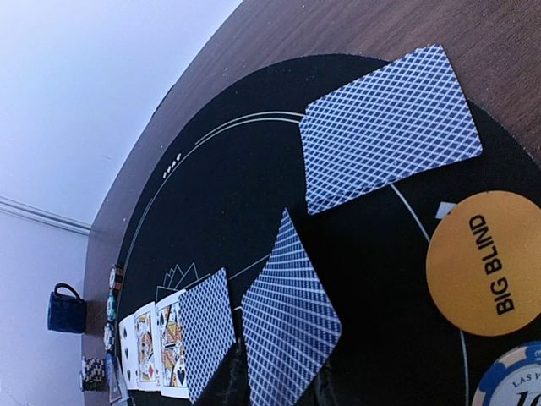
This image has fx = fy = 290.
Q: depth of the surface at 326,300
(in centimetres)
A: 10.7
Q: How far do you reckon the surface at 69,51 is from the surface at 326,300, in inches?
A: 20.4
